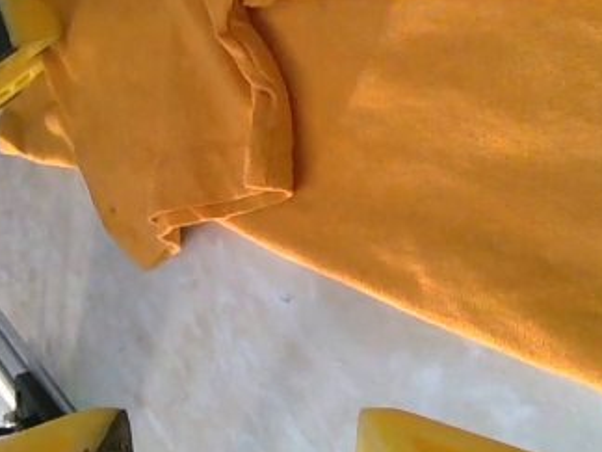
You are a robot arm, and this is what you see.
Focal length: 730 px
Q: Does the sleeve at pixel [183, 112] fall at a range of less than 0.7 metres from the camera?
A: yes
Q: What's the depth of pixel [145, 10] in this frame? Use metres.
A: Estimated at 0.307 metres.
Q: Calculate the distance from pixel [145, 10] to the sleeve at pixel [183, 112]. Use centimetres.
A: approx 5.2 centimetres
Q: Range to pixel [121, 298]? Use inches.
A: Depth: 15.5 inches.
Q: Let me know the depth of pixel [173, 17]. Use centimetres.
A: Close to 29.0 centimetres.
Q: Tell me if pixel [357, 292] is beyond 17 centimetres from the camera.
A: yes
